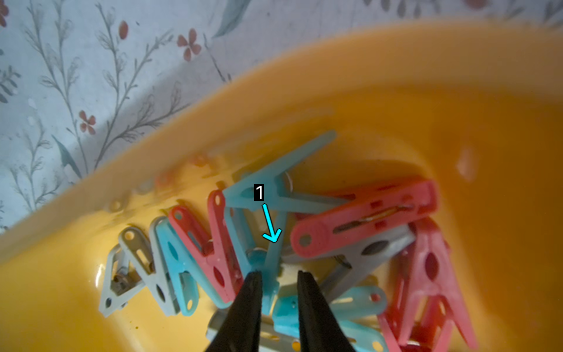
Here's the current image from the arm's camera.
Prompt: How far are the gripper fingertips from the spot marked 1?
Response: 0.020 m.

